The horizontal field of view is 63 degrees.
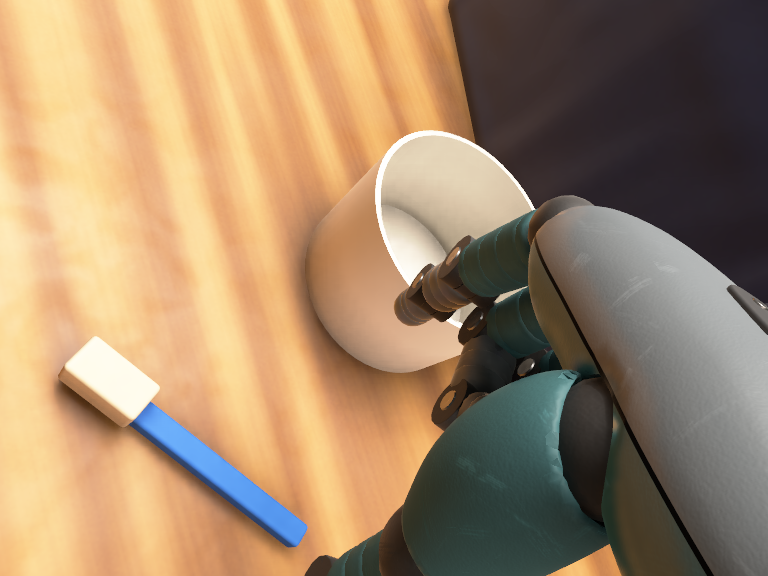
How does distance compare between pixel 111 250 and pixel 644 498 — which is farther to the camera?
pixel 111 250

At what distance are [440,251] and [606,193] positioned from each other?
4.07 inches

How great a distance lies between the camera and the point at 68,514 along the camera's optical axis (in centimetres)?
24.2

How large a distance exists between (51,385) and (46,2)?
0.196 m

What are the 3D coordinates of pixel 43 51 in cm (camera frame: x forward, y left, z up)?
(30.5, 16.5, 11.5)

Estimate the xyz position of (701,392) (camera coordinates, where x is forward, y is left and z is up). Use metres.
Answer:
(0.082, -0.041, -0.014)

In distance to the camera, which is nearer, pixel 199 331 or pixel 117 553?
pixel 117 553

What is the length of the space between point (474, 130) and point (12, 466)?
1.193ft

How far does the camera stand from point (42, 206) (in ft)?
0.913

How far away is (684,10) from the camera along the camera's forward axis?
1.094ft

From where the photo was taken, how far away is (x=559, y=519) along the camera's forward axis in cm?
9.4

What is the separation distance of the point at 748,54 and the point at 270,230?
255mm

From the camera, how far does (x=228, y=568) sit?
0.875 feet

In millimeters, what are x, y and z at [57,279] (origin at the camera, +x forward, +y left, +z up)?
(271, 140, 4)

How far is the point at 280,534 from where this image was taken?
275 mm

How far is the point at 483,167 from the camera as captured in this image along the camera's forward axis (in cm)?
34.8

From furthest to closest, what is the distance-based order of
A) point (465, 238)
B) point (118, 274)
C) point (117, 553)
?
1. point (118, 274)
2. point (117, 553)
3. point (465, 238)

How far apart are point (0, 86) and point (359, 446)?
0.787ft

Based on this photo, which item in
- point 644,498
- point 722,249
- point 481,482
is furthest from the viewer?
point 722,249

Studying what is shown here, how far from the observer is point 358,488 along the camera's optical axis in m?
0.314

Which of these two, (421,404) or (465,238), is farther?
(421,404)

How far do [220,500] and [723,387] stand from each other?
23.9 centimetres

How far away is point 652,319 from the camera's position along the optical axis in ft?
0.314
